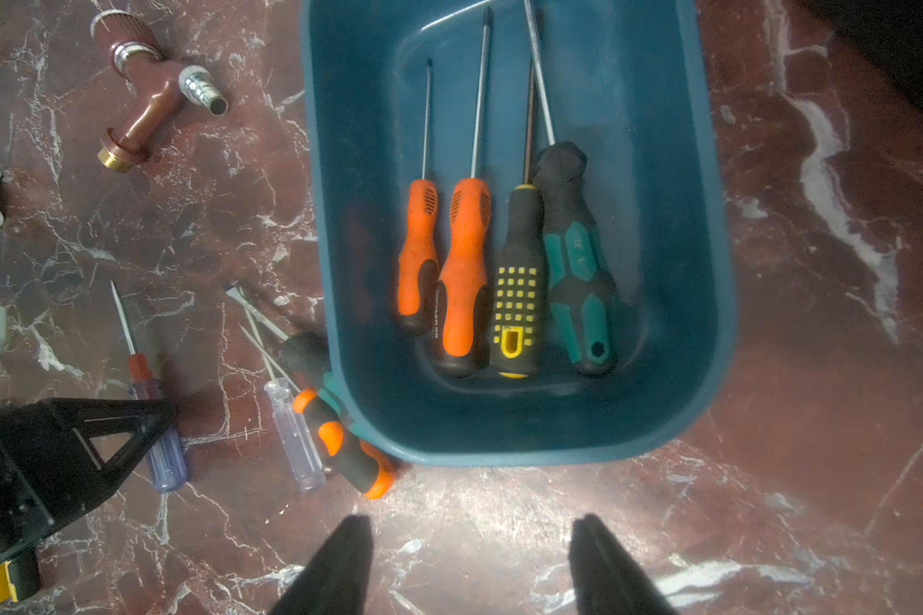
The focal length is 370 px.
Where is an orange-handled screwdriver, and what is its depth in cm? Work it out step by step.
Position in the image: (417, 263)
Opposite edges: (415, 335), (427, 60)
Apparent size = √((427 - 415)² + (335 - 60)²) = 275 px
Real size ≈ 16.0 cm
Distance from the camera = focal length · real size / apparent size = 370 · 16.0 / 275 = 21.5 cm
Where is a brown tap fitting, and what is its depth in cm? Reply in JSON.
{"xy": [169, 83], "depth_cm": 27.3}
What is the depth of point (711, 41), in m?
0.19
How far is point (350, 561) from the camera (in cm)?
8.2
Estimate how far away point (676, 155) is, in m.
0.15
